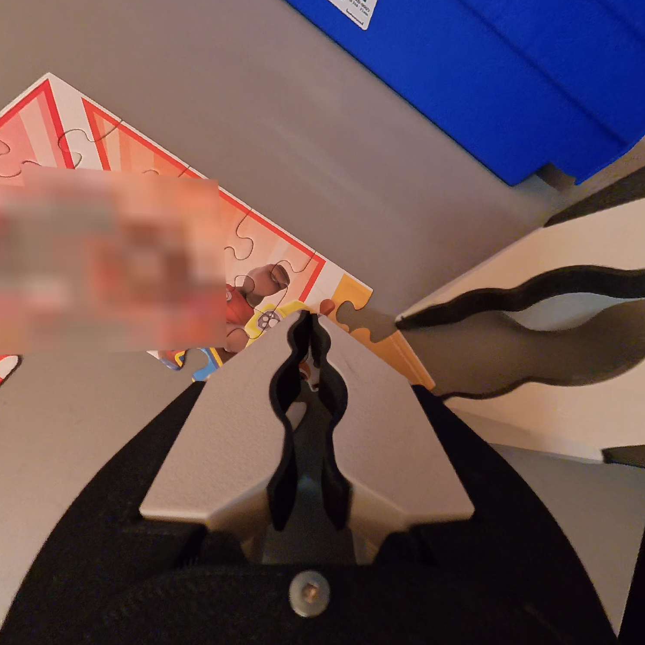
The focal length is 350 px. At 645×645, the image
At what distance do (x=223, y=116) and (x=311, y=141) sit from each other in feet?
0.139

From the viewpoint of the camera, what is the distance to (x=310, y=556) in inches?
5.01

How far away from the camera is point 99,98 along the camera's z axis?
0.159 meters

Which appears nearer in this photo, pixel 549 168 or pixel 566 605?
pixel 566 605

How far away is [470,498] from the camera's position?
0.212 feet

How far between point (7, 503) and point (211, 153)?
15.7 cm

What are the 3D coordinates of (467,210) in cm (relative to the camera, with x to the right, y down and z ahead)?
(7.9, -5.9, 19.8)

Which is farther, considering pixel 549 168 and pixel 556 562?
pixel 549 168

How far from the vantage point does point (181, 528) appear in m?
0.058

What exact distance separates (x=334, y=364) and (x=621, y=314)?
19.9 centimetres

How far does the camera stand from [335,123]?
18.9cm

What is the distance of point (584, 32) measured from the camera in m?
0.142

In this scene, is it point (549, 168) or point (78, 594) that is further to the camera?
point (549, 168)

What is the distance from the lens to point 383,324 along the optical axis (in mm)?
165

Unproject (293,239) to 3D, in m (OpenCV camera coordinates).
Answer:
(-0.013, -0.037, 0.165)

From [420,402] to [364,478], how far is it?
29 millimetres

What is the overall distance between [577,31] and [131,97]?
0.591ft

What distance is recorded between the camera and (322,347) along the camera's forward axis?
0.400 ft

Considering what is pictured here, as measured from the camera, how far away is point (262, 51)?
0.621ft

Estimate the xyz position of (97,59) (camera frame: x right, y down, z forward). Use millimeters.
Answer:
(-99, -114, 164)

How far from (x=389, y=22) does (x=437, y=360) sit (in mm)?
160
